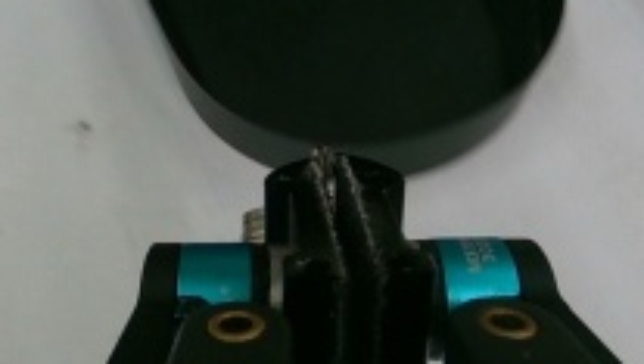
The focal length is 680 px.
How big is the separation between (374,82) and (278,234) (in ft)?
0.58

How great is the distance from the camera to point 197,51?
0.28 metres

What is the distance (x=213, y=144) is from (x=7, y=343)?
10.2 cm

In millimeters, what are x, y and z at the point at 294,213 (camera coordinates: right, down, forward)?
(-4, 4, 97)

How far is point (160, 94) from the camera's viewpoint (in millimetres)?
266

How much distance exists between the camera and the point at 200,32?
0.28 meters

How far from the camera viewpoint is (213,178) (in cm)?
25.0

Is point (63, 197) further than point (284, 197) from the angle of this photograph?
Yes

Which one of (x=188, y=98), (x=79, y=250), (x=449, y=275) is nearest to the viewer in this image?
(x=449, y=275)

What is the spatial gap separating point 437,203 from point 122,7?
0.16m

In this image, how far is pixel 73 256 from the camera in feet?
0.77

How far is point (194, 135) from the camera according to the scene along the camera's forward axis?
0.847 ft

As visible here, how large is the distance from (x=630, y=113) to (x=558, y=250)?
0.07 meters

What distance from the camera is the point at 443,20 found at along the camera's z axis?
0.927 feet

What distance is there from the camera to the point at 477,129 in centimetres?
23.6

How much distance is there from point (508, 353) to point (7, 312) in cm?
20.5

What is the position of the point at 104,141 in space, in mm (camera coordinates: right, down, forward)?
(-85, -16, 257)

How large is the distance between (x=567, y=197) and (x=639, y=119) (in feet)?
0.15

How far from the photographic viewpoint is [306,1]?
28.8 centimetres

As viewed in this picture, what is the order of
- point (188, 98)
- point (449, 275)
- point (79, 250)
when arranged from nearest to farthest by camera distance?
point (449, 275) < point (79, 250) < point (188, 98)

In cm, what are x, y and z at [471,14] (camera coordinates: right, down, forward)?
(6.0, -6.9, 28.4)

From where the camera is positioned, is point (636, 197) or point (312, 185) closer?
point (312, 185)
